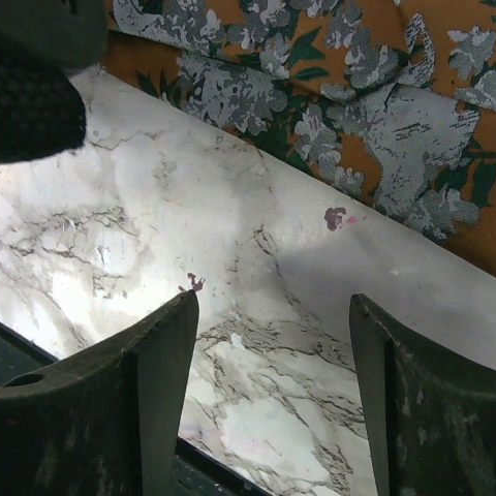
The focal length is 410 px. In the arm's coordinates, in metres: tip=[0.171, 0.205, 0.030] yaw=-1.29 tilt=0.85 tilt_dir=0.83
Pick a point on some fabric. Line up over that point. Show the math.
Fabric: at (400, 100)
Spot straight below the gripper: (296, 291)
Error right in the image ≈ 0.043 m
Error up in the image ≈ 0.069 m
Image right, in the arm's axes = (cos(yaw), sin(yaw)) = (cos(-1.29), sin(-1.29)) = (0.277, -0.961)
Image up, in the arm's axes = (-sin(yaw), cos(yaw)) = (0.961, 0.277)
Move = error right × image right + error up × image up = 0.043 × (0.277, -0.961) + 0.069 × (0.961, 0.277) = (0.078, -0.022) m
Target = tip + move = (0.171, 0.205) + (0.078, -0.022) = (0.249, 0.183) m
Length of the move = √(0.078² + (-0.022)²) = 0.081 m
Lined up already (within 0.02 m)? 0.081 ≥ 0.02, so no
